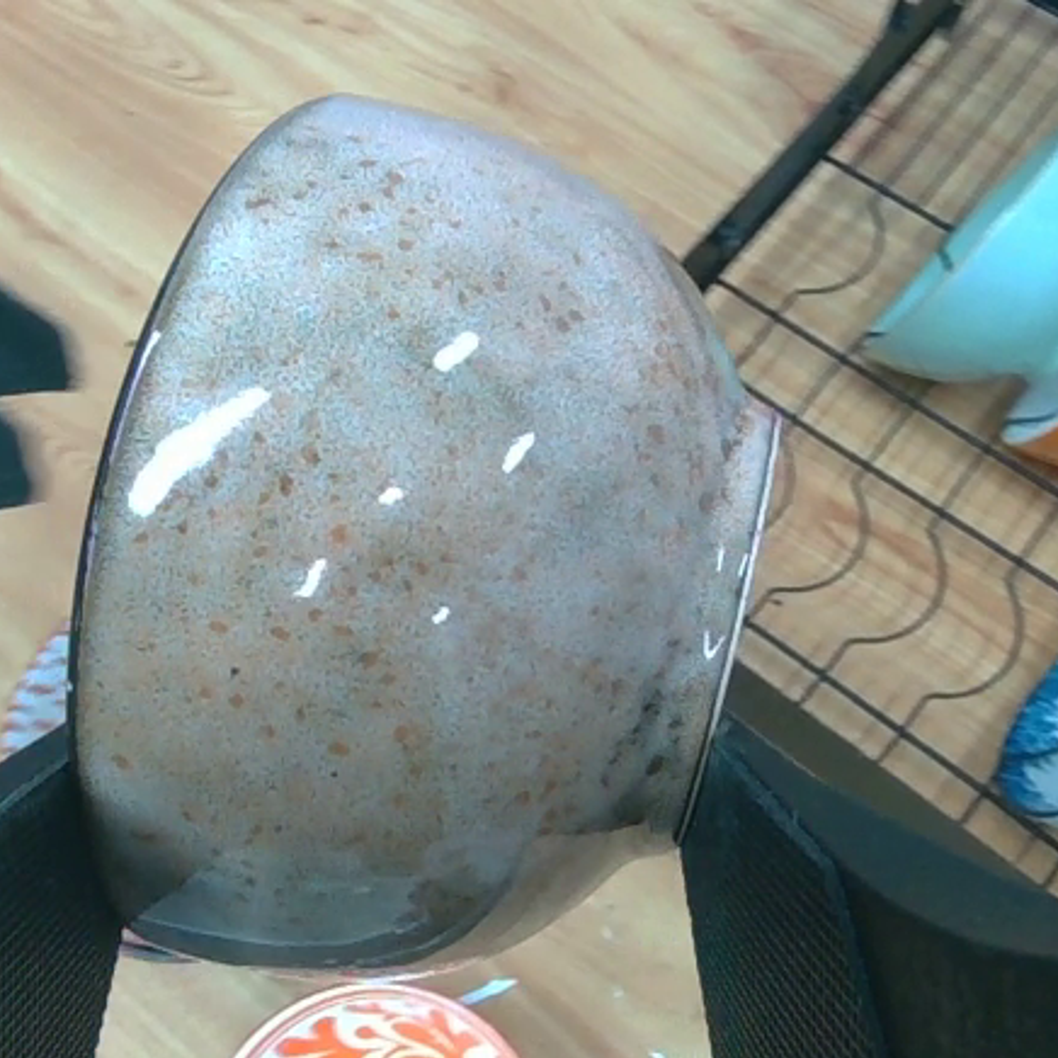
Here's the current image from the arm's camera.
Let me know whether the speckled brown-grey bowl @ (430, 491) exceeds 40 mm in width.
Yes

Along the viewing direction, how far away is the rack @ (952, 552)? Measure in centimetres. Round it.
44 cm

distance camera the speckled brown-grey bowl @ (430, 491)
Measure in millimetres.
101 mm

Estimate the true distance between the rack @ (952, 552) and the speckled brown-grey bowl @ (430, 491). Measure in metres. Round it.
0.40 m

